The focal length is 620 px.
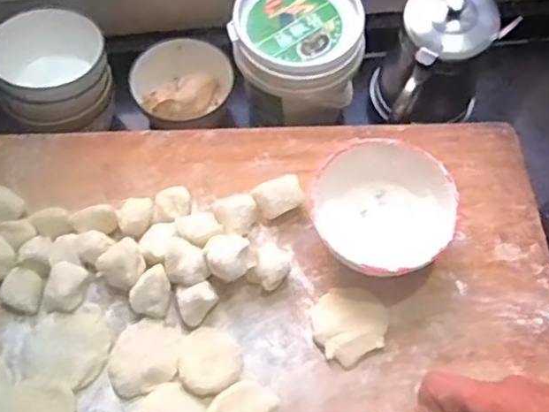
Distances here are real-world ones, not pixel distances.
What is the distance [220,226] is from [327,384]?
5.95 inches

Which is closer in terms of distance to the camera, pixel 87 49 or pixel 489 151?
pixel 489 151

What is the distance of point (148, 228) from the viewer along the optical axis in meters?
0.520

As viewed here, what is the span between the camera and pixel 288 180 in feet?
1.728

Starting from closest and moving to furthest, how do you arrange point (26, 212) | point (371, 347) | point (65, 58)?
1. point (371, 347)
2. point (26, 212)
3. point (65, 58)

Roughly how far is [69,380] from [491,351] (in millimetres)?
325

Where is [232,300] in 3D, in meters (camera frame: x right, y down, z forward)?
(-0.034, 0.077, 0.504)

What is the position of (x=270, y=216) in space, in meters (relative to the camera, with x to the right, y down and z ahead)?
(-0.004, 0.009, 0.519)

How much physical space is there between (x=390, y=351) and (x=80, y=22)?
439 mm

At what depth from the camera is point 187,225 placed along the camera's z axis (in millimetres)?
511

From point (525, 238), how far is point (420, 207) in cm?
10.0

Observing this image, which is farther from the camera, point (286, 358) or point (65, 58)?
point (65, 58)

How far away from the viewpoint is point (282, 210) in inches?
20.28

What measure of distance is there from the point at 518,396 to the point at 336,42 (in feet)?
1.215

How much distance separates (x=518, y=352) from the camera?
484mm

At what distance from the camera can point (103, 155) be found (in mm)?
570

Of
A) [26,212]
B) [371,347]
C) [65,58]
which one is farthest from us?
[65,58]

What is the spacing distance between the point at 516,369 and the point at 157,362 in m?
0.277

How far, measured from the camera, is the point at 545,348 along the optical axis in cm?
48.5

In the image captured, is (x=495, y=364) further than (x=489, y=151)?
No

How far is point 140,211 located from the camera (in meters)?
0.514

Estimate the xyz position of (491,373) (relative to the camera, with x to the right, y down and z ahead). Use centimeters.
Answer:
(16.7, 12.9, 47.4)

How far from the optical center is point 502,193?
549 millimetres
